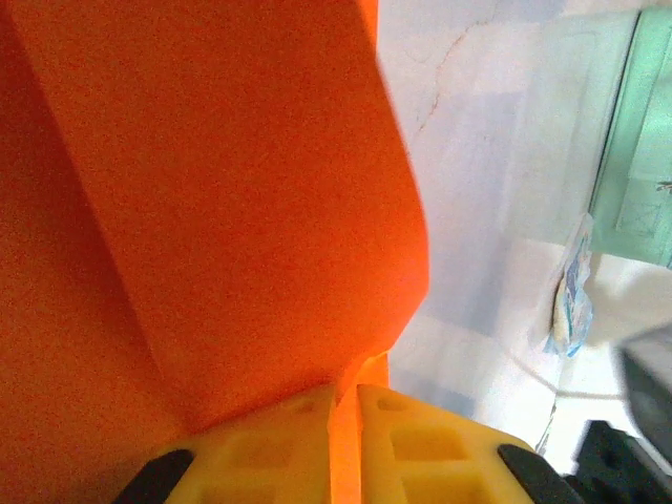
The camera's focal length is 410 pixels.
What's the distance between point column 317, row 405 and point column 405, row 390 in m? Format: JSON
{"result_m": 0.073}
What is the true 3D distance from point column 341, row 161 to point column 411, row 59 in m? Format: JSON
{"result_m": 0.039}
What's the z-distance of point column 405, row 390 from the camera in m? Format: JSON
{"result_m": 0.142}
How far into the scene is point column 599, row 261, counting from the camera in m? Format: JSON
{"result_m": 0.614}
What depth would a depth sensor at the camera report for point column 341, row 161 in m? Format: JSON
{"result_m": 0.078}
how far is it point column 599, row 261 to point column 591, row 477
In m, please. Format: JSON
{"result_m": 0.541}
